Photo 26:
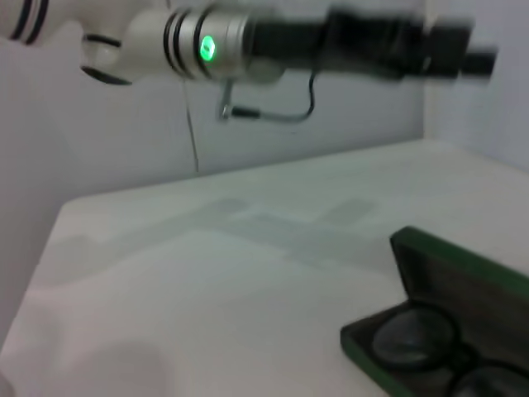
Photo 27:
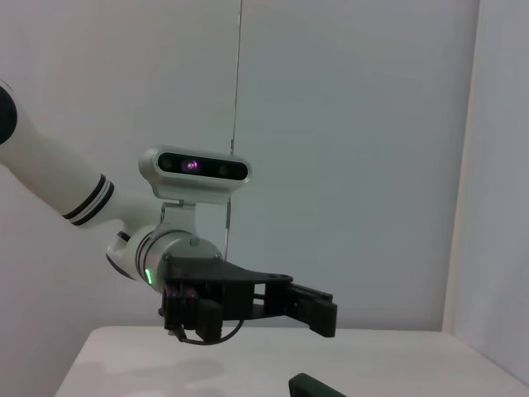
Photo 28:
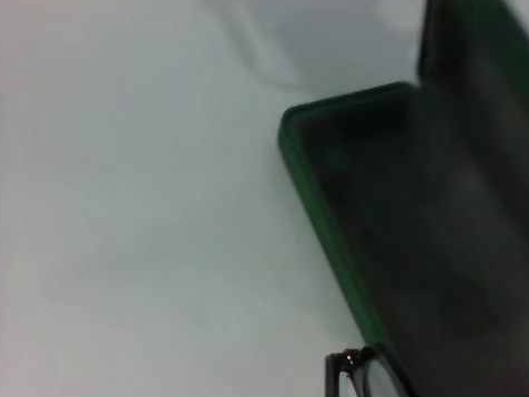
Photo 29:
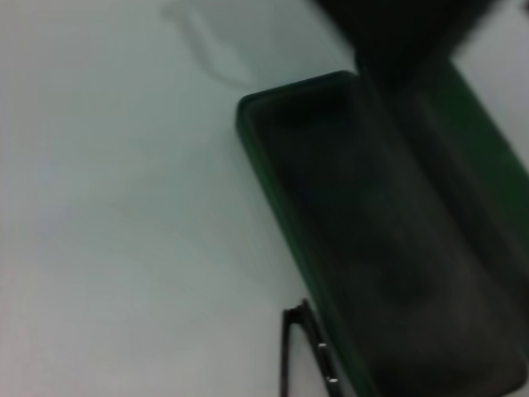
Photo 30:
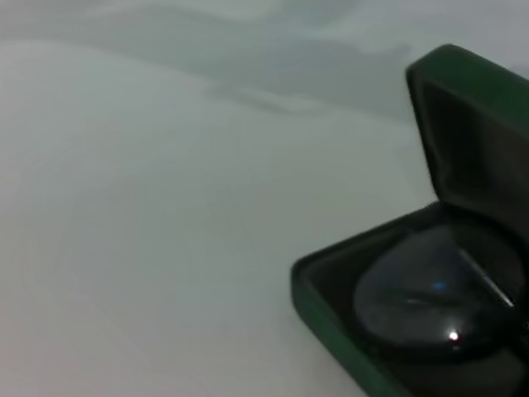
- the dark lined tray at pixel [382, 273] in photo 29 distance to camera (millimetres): 282
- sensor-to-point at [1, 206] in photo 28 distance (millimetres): 254
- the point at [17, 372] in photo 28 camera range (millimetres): 230
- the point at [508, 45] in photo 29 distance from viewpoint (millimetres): 373
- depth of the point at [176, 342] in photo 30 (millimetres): 282
